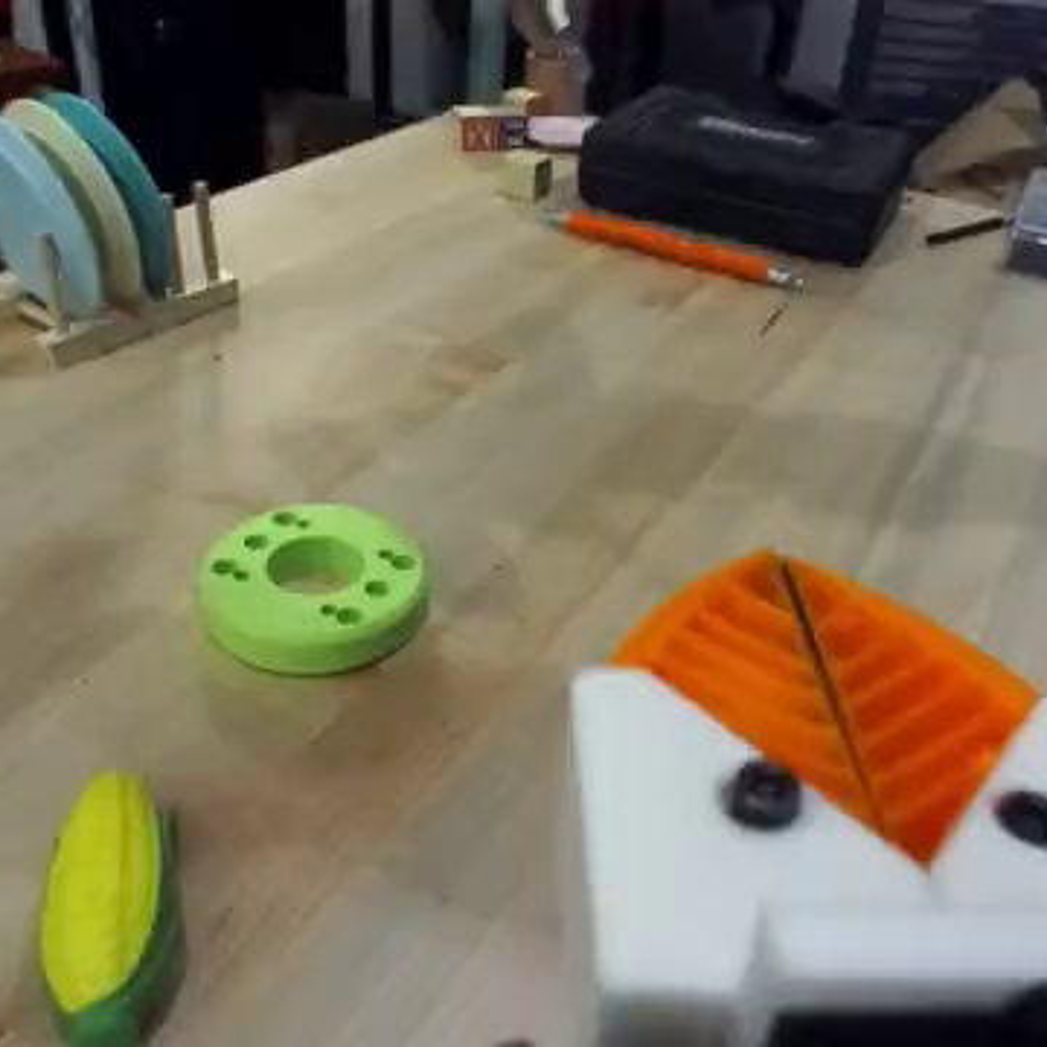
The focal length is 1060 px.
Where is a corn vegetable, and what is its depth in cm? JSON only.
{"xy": [106, 894], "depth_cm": 28.6}
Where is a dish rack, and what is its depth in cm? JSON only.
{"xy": [82, 202], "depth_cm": 54.2}
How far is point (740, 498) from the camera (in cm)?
51.6
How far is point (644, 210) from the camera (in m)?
0.817
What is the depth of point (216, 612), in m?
0.397
